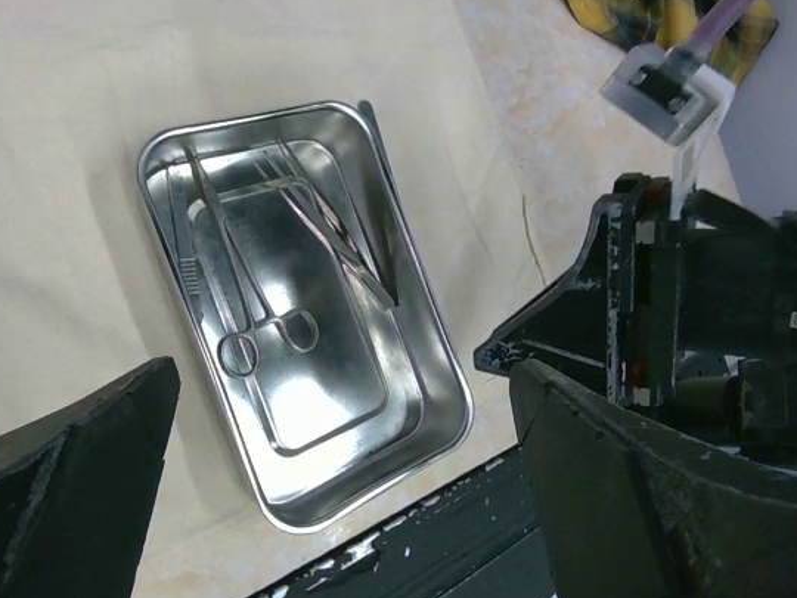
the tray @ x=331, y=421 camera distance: 38 centimeters
